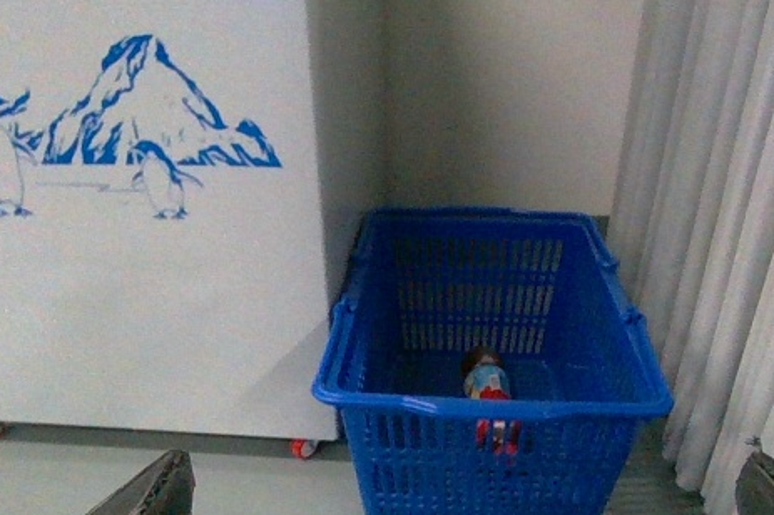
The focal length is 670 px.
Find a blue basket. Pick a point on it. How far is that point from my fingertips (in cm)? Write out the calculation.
Where the fingertips would meet: pixel (457, 476), depth: about 10.0 cm
Blue basket: pixel (522, 285), depth: about 99.8 cm
Ahead = object depth - fingertip depth = 99.8 - 10.0 = 89.8 cm
Right of the fingertips: about 16.8 cm
Down from the fingertips: about -8.6 cm
Straight-line distance = sqrt(ahead^2 + right^2 + down^2) = sqrt(89.8^2 + 16.8^2 + (-8.6)^2) = 91.8 cm
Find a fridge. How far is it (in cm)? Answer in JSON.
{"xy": [127, 111], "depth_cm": 65.9}
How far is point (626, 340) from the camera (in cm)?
70.2
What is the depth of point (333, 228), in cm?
75.8
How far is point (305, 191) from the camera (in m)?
0.698
